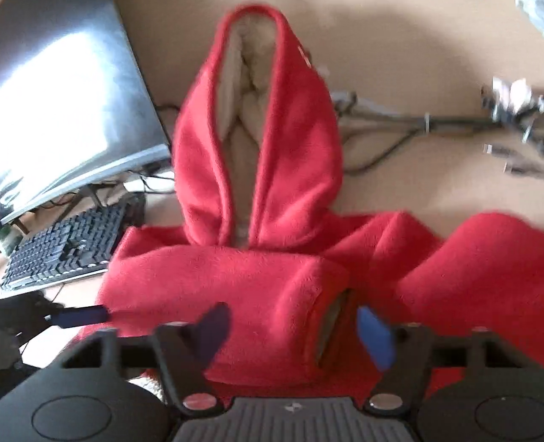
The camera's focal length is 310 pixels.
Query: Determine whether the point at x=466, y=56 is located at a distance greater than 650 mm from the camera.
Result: Nope
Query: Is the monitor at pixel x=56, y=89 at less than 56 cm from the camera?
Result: Yep
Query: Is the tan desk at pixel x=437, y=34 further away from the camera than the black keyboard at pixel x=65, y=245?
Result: Nope
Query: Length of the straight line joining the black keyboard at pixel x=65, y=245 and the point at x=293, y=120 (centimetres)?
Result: 38.2 cm
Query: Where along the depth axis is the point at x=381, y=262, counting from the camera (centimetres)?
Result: 21.0 cm
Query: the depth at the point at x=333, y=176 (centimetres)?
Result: 27.4 cm
